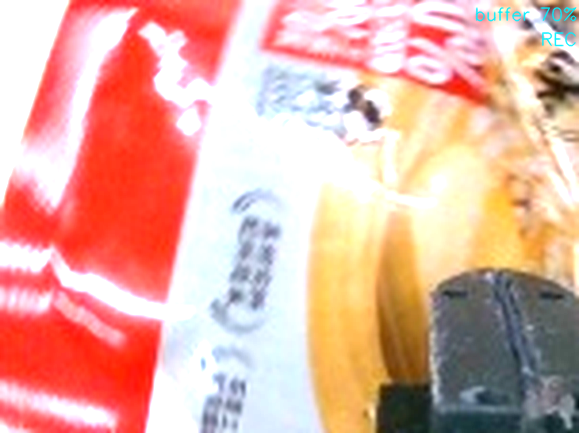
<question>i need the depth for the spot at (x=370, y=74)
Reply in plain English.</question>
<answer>Estimated at 9.6 centimetres.</answer>
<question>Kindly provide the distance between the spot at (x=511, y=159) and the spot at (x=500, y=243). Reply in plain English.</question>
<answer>Close to 1.0 centimetres.</answer>
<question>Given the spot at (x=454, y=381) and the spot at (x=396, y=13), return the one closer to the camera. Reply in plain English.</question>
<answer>Going with the spot at (x=454, y=381).</answer>
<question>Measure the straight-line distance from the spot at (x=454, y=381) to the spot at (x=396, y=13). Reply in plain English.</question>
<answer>Somewhere around 4.6 centimetres.</answer>
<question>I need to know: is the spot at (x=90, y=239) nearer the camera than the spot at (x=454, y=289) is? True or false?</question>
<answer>false</answer>
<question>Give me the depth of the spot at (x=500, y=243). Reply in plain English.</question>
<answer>Looks like 9.2 centimetres.</answer>
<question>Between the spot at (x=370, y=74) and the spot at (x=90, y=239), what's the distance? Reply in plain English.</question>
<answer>Around 4.5 centimetres, point to point.</answer>
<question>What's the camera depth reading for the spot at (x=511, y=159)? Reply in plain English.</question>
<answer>Roughly 9.2 centimetres from the viewpoint.</answer>
